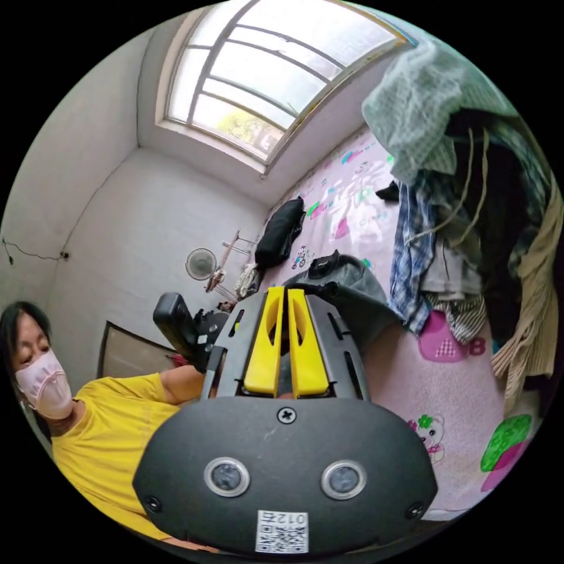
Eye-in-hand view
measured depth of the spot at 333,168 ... 127 cm.
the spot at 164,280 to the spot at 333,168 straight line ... 228 cm.
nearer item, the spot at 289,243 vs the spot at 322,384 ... The spot at 322,384.
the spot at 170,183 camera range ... 180 cm.
